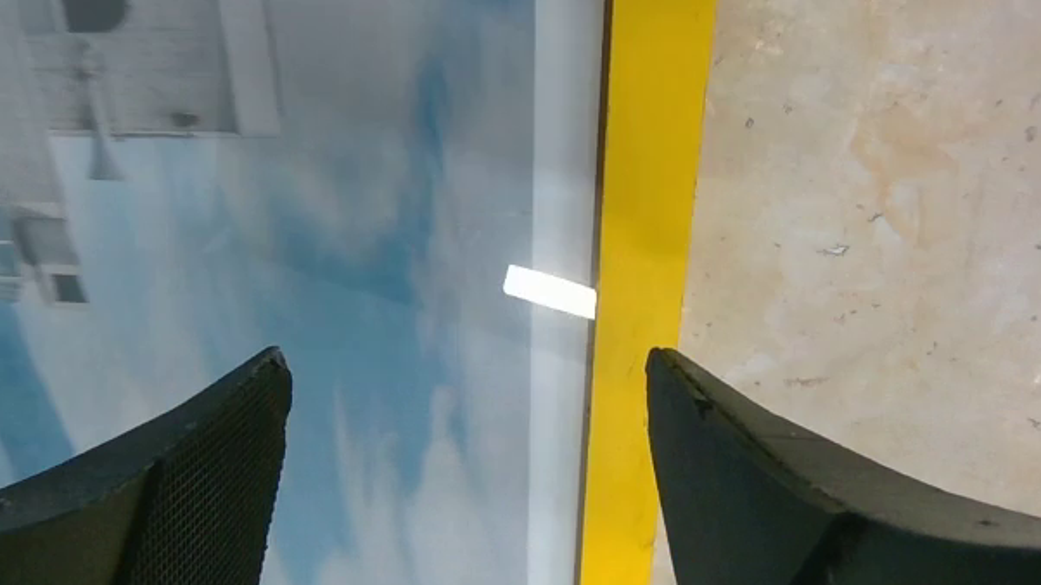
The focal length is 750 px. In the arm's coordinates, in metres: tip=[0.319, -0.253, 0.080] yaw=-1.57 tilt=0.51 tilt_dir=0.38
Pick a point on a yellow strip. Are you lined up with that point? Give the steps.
Yellow strip: pixel (642, 255)
Going straight down, the gripper lands at: (506, 278)
Error right in the picture: about 0.033 m
Error up in the picture: about 0.009 m
Picture right, in the arm's axes = (cos(yaw), sin(yaw)) = (cos(-1.57), sin(-1.57)) = (0.001, -1.000)
Picture up, in the arm's axes = (-sin(yaw), cos(yaw)) = (1.000, 0.001)
Move = error right * picture right + error up * picture up = 0.033 * (0.001, -1.000) + 0.009 * (1.000, 0.001) = (0.009, -0.033) m
New position = tip + move = (0.319, -0.253) + (0.009, -0.033) = (0.328, -0.286) m
Distance to move = sqrt(0.009^2 + (-0.033)^2) = 0.034 m
Lined up (within 0.02 m)? 0.034 >= 0.02, so no
